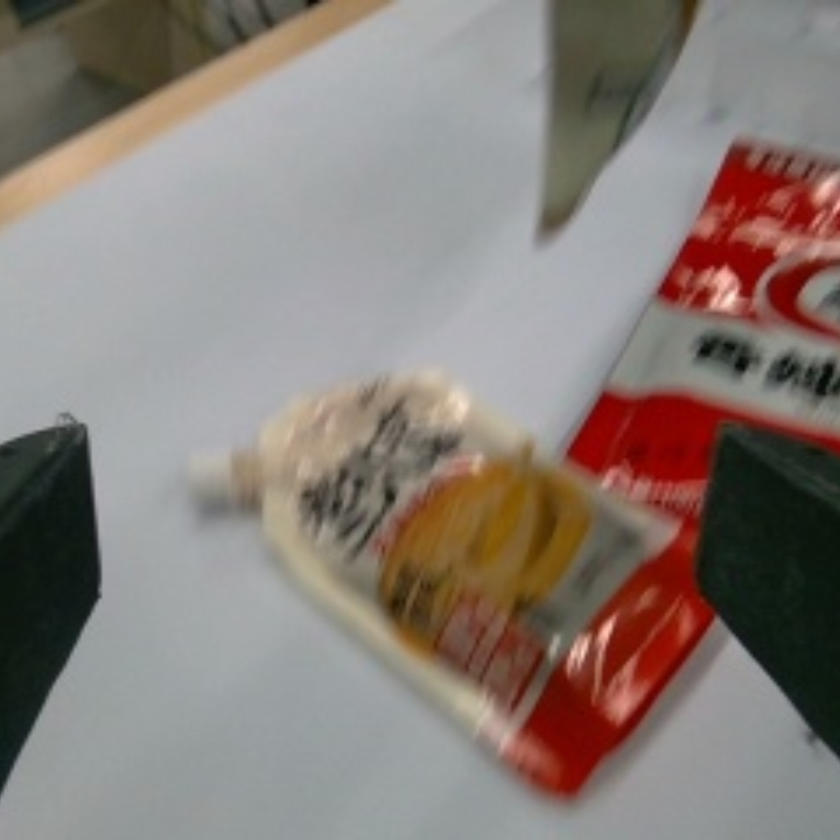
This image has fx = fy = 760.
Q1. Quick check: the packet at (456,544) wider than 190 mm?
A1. No

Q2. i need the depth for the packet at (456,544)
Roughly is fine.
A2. Around 9 in.

